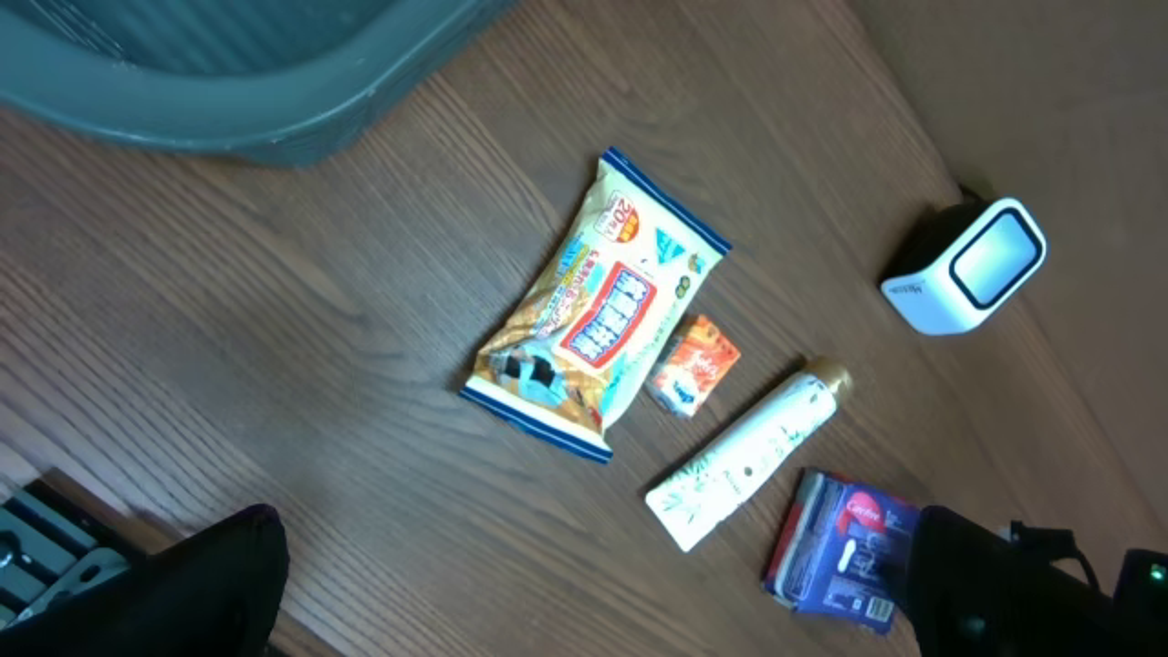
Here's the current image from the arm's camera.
If y grows downward from the top of the photo, does the white barcode scanner have a smaller y than the orange packet near (699, 358)?

Yes.

To get the orange packet near (699, 358) sliding away from the white barcode scanner, which side of it do I hit, left or right, camera view?

Right.

To nest the orange packet near (699, 358) onto the white barcode scanner, which horizontal direction must the orange packet near (699, 358) move as the camera sees it: right or left?

Right.

Would a computed width ratio of the white barcode scanner over the orange packet near (699, 358) below one be a mistake?

Yes.

Would the white barcode scanner slide through a gap that the orange packet near (699, 358) only barely fits through?

No.

